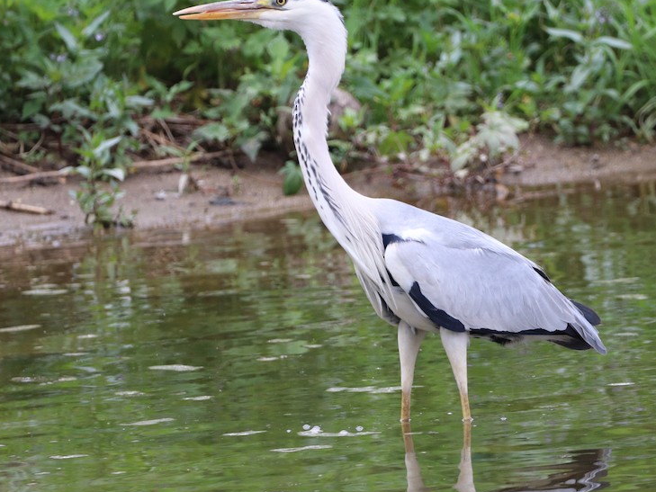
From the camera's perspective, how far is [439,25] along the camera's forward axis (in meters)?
25.0

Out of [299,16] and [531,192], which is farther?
[531,192]

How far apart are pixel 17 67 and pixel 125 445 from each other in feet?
38.2

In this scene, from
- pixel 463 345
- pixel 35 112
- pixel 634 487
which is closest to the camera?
pixel 634 487

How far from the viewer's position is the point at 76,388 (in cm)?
1188

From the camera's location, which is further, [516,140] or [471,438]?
[516,140]

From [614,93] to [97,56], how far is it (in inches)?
159

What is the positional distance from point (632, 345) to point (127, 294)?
418cm

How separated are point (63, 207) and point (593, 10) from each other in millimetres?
5036

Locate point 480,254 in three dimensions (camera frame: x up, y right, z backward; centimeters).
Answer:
(-3, 56, -1094)

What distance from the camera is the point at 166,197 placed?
2094cm

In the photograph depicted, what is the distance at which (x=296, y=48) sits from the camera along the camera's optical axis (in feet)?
76.9

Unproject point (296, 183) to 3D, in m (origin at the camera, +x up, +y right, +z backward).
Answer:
(0.44, -0.22, -20.88)

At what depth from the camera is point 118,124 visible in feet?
69.4

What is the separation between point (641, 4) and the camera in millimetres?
23321

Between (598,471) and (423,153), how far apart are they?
12368mm

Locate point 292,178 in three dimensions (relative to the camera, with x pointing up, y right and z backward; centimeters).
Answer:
(47, -25, -2078)

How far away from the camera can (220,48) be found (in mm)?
22235

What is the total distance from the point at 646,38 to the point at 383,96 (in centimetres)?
231

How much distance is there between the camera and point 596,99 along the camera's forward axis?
23211 millimetres

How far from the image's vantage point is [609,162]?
22870 mm

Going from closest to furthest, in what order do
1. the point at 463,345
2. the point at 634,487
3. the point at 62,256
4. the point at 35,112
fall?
the point at 634,487, the point at 463,345, the point at 62,256, the point at 35,112

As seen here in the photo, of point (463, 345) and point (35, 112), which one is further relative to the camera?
point (35, 112)
